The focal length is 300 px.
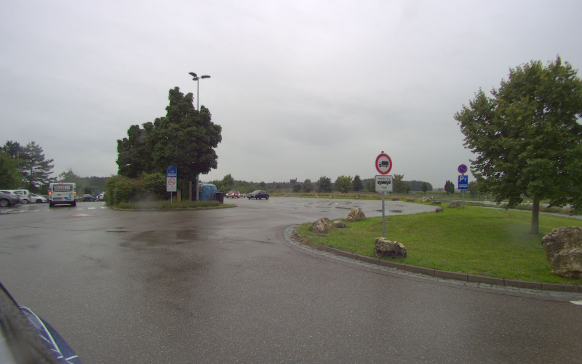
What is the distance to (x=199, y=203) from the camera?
70.9 feet

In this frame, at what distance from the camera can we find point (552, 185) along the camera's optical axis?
854 centimetres

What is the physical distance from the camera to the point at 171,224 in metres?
12.2

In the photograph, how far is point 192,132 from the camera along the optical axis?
62.7ft

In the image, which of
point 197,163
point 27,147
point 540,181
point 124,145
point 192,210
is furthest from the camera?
point 27,147

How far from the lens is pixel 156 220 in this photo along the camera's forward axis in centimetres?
1395

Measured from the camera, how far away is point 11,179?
47570mm

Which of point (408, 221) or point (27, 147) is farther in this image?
point (27, 147)

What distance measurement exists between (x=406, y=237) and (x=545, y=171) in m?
4.19

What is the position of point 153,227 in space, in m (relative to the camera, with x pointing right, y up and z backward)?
(-4.95, -1.71, -11.28)

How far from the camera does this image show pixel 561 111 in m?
8.90

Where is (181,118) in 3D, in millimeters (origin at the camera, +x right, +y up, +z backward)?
(-7014, 4046, -20140)

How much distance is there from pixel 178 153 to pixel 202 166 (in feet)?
5.75

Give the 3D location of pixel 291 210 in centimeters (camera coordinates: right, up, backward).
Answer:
(33, -190, -1977)

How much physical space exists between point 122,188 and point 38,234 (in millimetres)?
12101

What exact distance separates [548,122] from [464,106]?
111 inches

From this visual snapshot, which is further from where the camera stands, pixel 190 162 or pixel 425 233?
pixel 190 162

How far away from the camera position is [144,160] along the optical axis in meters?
28.1

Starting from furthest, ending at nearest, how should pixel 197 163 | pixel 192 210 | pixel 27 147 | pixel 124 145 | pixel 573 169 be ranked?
1. pixel 27 147
2. pixel 124 145
3. pixel 197 163
4. pixel 192 210
5. pixel 573 169

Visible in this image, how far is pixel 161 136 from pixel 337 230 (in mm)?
14144

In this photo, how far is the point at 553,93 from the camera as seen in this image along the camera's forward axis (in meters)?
8.77

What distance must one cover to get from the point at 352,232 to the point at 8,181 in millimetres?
58599

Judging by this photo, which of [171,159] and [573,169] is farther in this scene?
[171,159]
